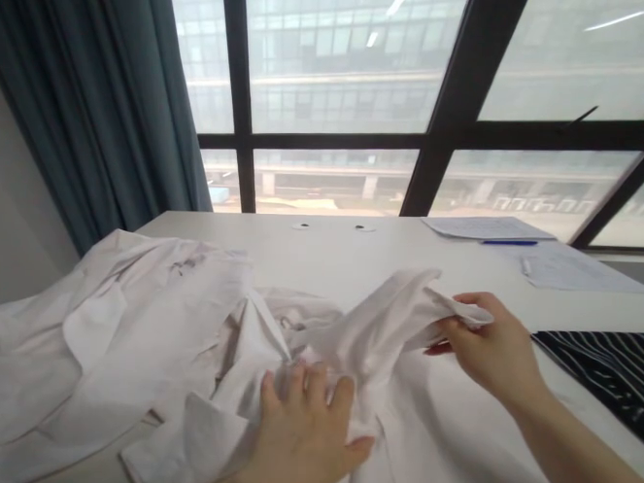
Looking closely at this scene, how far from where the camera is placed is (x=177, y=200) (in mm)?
1265

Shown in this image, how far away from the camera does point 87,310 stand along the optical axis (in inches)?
13.41

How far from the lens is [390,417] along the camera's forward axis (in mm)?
290

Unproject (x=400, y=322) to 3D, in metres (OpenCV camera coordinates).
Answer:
(0.074, 0.104, 0.295)

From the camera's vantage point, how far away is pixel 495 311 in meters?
0.290

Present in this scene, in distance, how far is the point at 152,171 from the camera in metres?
1.259

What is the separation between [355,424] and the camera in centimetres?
27.3

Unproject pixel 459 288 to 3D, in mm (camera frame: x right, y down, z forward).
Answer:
(269, 131, 653)

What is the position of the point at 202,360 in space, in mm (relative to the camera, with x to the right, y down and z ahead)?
(-155, 206, 351)

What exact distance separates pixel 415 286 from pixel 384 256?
512 millimetres

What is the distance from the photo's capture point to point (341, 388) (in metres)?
0.267

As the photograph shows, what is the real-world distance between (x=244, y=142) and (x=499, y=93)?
3.173ft

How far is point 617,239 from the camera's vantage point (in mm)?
1892

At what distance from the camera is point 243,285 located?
476mm

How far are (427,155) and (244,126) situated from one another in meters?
0.767
